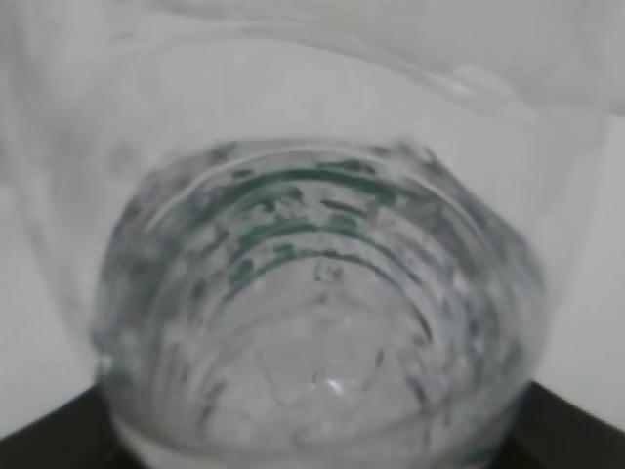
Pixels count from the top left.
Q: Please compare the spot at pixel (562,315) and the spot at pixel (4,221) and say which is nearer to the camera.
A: spot at pixel (562,315)
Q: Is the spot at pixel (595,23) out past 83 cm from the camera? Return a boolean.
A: false
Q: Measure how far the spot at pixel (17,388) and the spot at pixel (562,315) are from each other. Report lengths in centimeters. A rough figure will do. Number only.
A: 23
